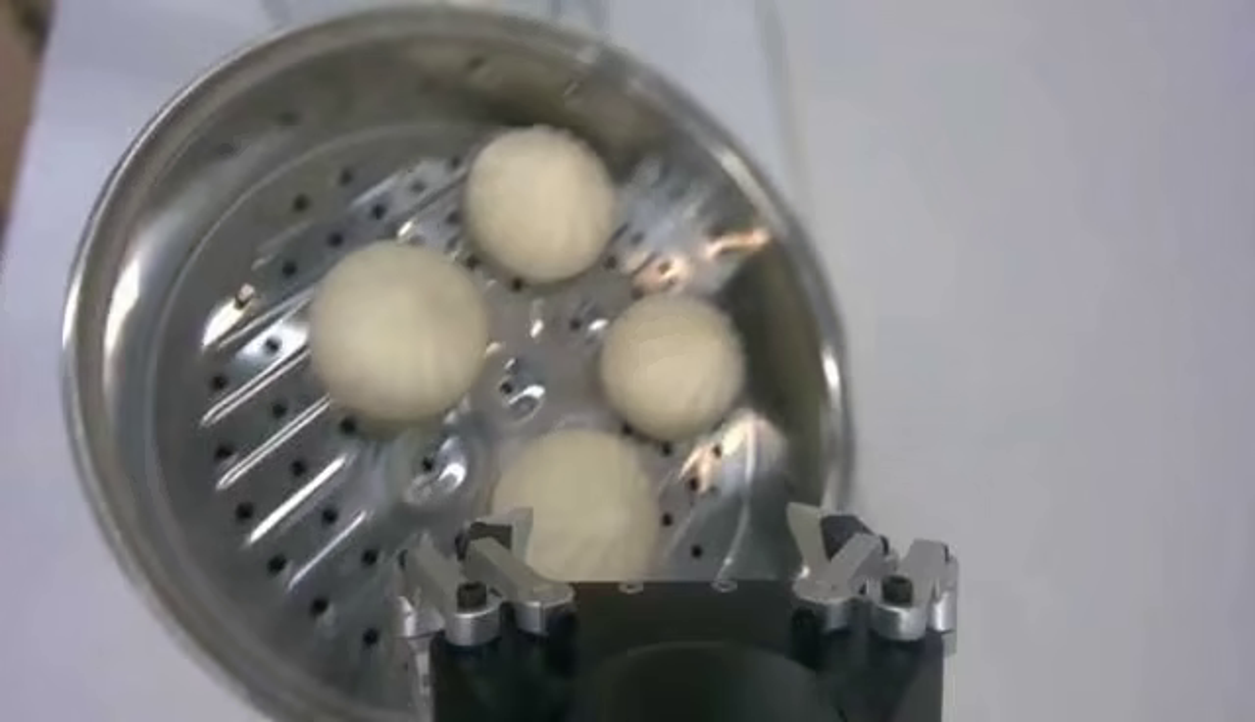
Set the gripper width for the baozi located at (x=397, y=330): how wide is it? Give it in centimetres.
6.9 centimetres
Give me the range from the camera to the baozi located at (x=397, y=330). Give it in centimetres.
25.0 centimetres
